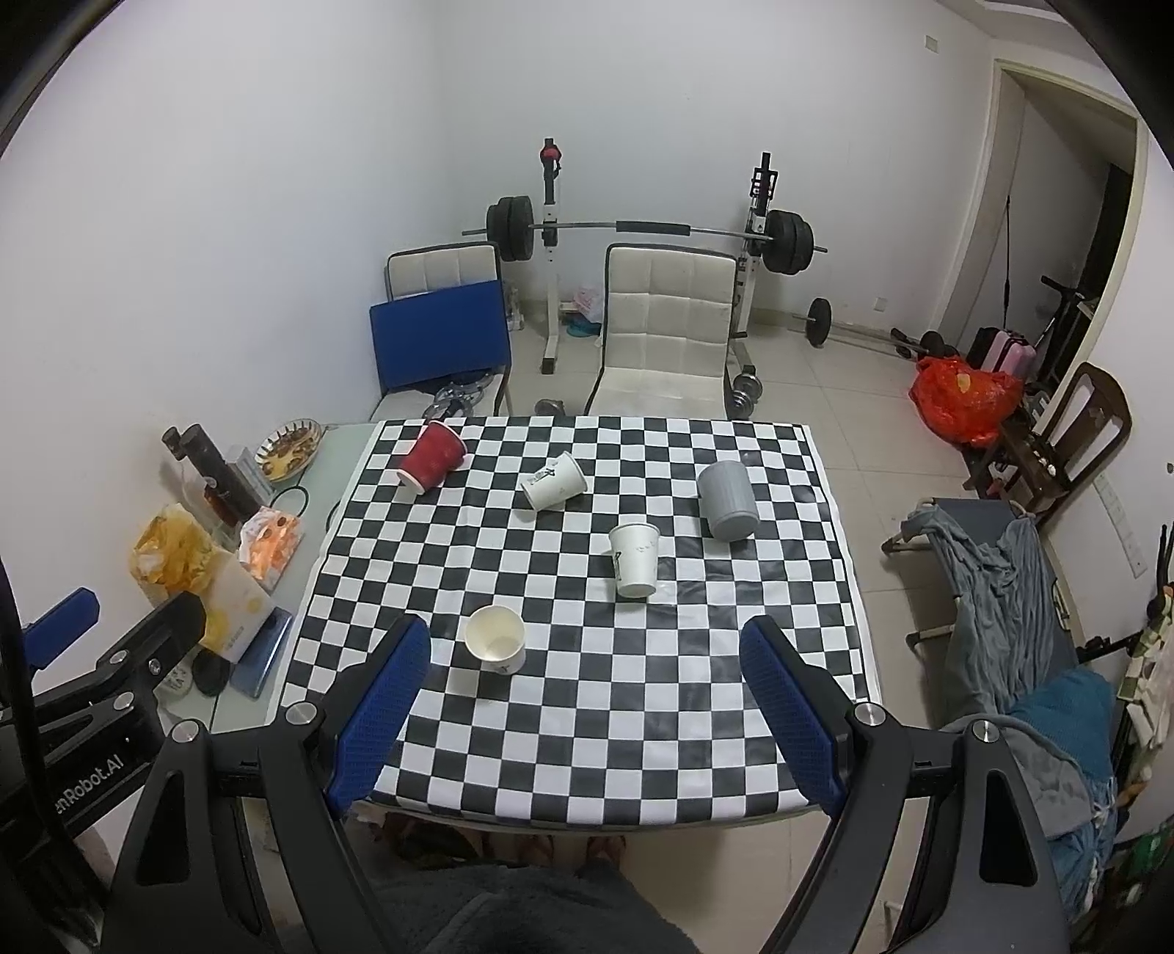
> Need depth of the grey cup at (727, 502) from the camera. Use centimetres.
64.5
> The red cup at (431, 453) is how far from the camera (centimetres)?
73.0
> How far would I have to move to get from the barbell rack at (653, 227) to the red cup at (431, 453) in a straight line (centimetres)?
163.8
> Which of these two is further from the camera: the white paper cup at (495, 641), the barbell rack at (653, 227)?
barbell rack
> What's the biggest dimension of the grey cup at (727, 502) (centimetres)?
12.4
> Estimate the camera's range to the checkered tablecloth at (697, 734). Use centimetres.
50.2
